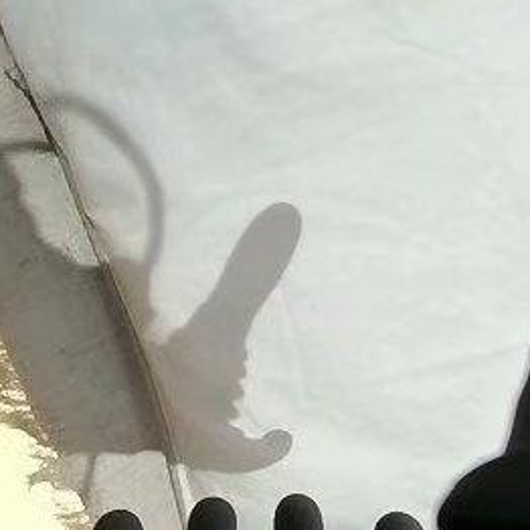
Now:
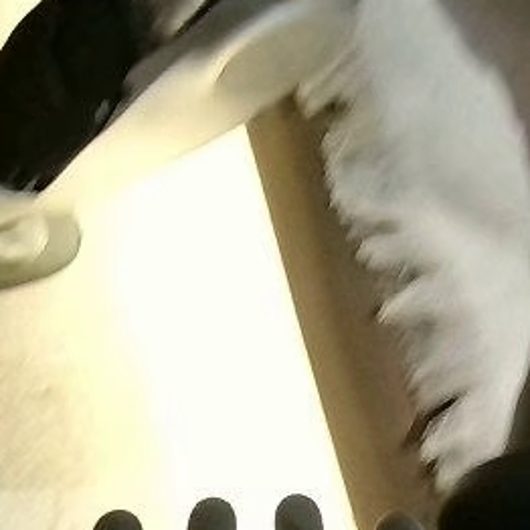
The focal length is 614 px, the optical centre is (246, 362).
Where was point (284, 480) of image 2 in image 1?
out of view
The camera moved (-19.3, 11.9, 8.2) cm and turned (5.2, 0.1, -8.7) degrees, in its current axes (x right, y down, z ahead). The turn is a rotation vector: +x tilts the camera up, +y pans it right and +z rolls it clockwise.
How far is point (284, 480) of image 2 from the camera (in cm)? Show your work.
In image 1: out of view, so can't triangulate
Depth by eye ≈ 43.8 cm
